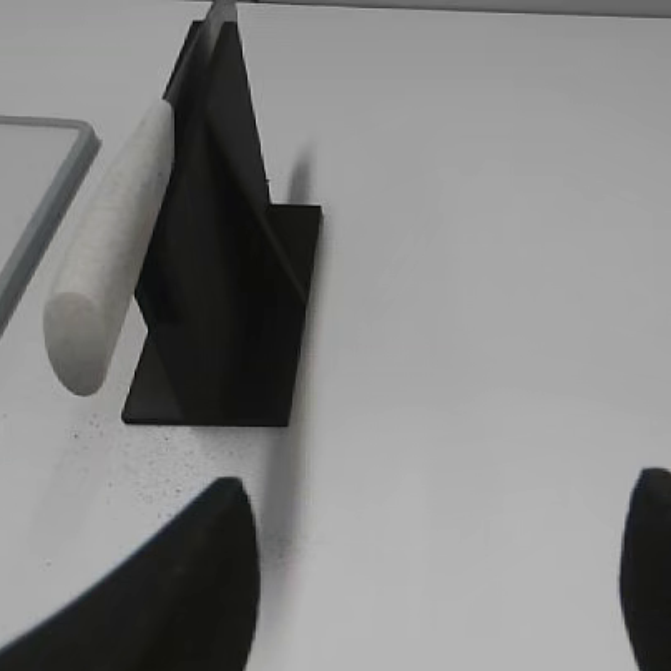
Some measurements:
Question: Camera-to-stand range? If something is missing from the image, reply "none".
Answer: Roughly 38.2 cm.

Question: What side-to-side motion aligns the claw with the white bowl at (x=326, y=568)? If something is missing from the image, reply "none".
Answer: none

